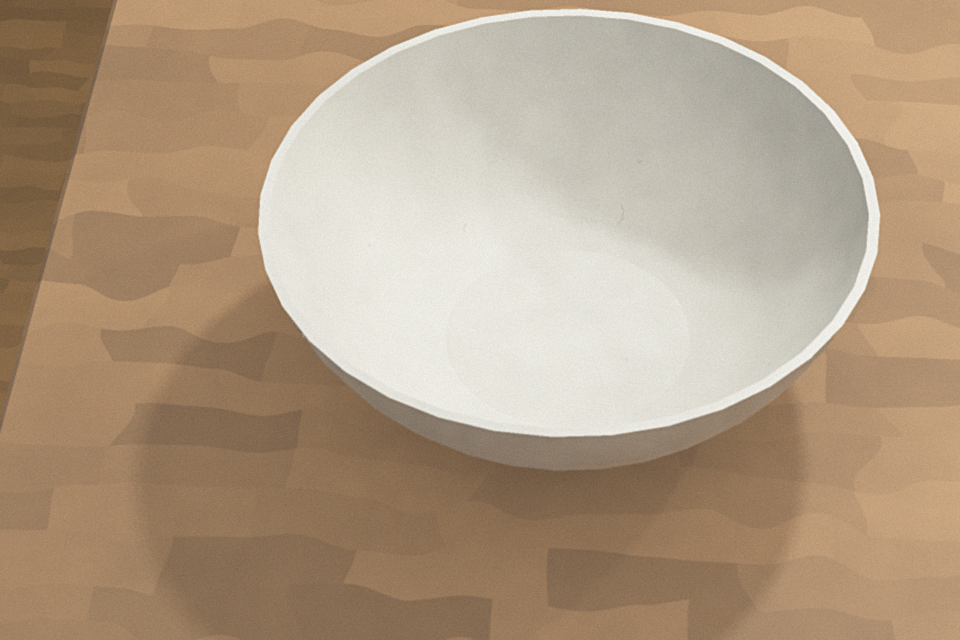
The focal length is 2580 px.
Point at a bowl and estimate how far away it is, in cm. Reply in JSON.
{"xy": [568, 234], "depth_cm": 80.8}
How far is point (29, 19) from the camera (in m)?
2.29
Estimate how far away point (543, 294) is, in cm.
79.2
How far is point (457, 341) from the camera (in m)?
0.78
